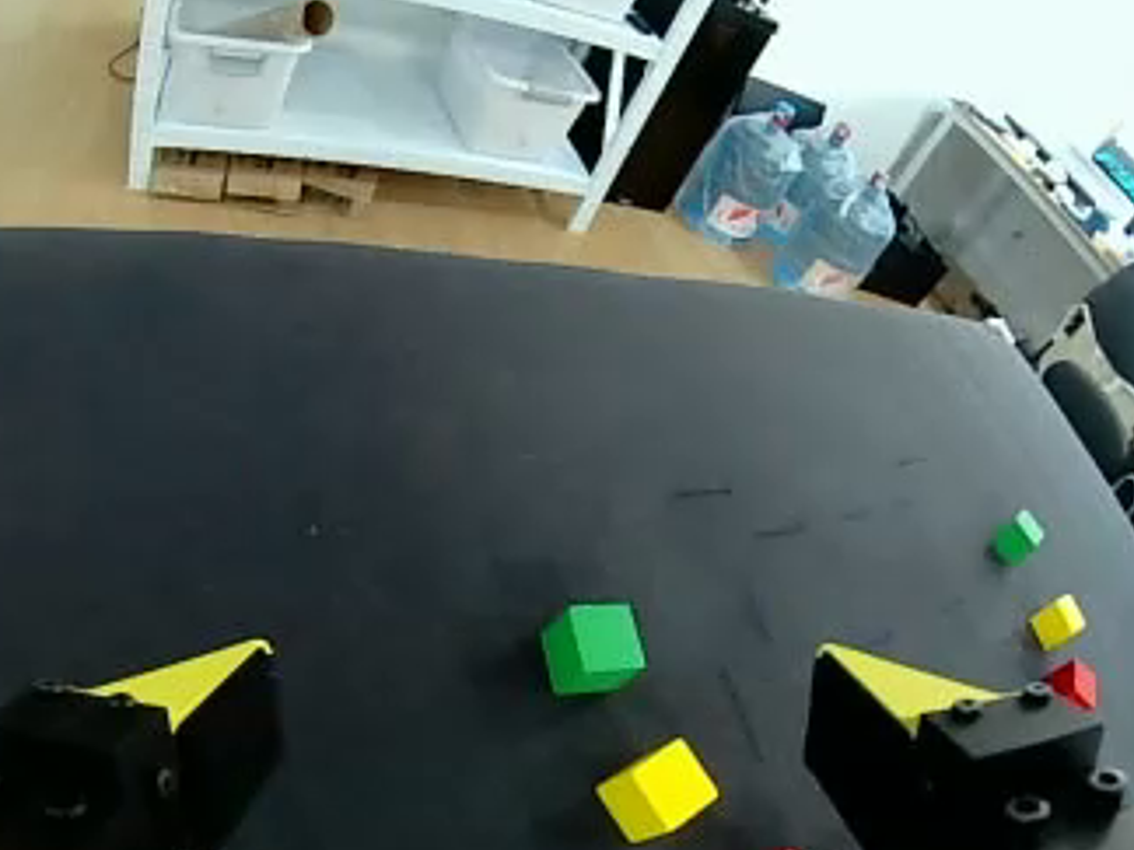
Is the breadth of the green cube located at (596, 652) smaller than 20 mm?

No.

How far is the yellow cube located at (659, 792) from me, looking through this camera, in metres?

Looking through the camera, the yellow cube located at (659, 792) is about 0.249 m away.

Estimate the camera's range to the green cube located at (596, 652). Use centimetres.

Relative to the camera, the green cube located at (596, 652) sits at a depth of 28.4 cm.

